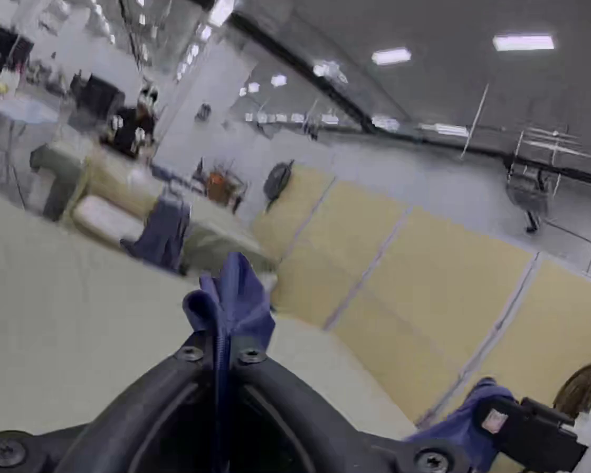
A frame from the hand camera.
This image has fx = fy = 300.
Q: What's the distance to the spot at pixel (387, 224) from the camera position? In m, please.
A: 2.16
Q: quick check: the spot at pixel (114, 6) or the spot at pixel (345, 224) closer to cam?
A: spot at pixel (345, 224)
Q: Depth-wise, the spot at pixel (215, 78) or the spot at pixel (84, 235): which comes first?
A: spot at pixel (84, 235)
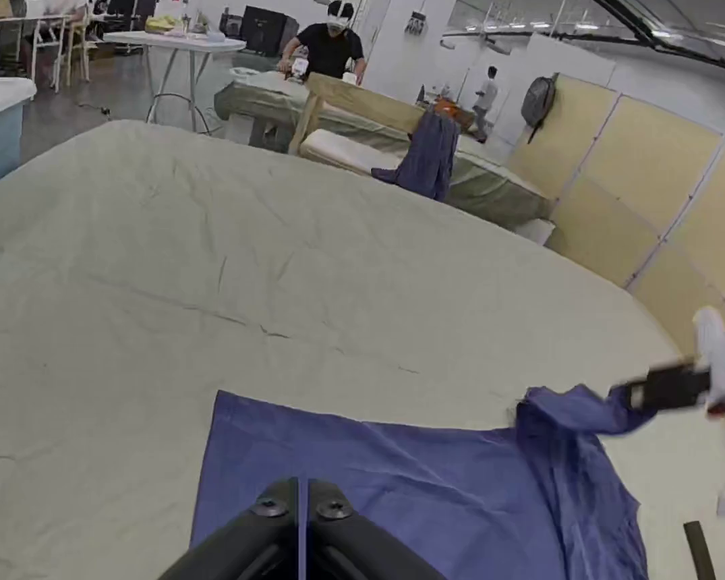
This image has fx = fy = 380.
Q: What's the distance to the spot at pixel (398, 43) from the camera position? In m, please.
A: 5.63
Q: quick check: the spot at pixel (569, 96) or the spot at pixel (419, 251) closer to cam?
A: spot at pixel (419, 251)
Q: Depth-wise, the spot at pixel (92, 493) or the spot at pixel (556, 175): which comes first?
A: spot at pixel (92, 493)
